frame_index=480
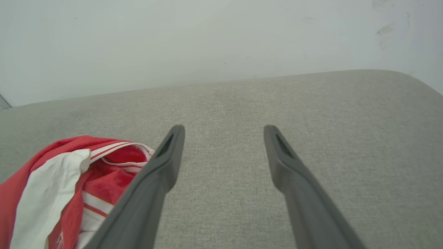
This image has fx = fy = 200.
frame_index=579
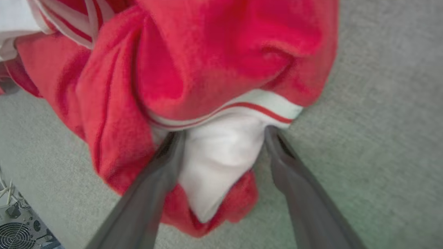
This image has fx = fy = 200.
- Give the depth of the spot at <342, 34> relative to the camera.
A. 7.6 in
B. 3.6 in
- B
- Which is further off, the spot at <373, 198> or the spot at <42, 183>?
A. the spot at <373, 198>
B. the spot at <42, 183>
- B
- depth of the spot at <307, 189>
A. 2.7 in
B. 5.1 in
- A
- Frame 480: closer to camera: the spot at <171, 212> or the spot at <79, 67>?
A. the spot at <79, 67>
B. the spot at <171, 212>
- B
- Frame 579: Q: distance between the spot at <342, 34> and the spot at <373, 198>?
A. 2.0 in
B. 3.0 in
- B
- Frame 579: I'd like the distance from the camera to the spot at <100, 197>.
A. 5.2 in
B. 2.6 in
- A
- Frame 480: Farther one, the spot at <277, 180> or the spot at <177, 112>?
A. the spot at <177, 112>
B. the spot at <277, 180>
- A
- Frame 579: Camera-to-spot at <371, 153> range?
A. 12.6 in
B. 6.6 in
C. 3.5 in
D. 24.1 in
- C
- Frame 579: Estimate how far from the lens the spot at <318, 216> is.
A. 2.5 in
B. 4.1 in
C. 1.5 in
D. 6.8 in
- A
